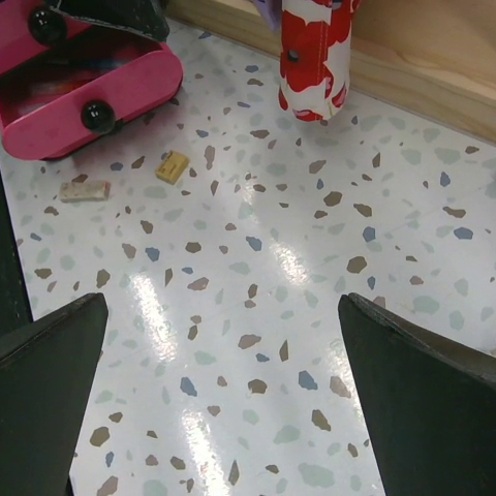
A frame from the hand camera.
the block at (176, 162) side-to-side offset: left: 0.050 m
gripper advance to level with the block at (176, 162): 0.269 m
